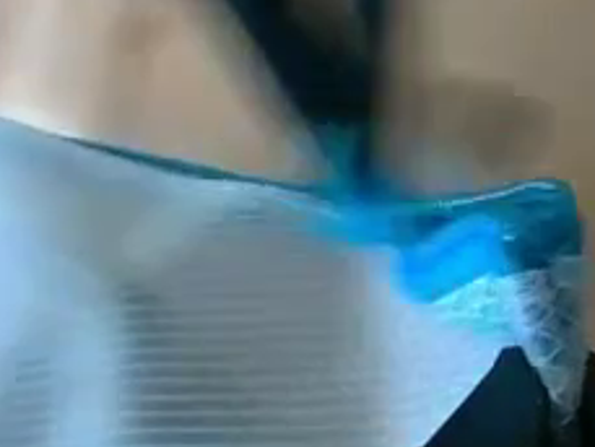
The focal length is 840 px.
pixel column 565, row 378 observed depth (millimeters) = 90
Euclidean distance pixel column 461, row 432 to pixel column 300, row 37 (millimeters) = 85
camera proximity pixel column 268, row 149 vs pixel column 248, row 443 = pixel column 248, row 443
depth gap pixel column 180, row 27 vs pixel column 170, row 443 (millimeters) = 97
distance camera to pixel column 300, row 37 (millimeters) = 144
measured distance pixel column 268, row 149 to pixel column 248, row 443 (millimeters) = 95
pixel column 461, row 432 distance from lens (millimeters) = 76
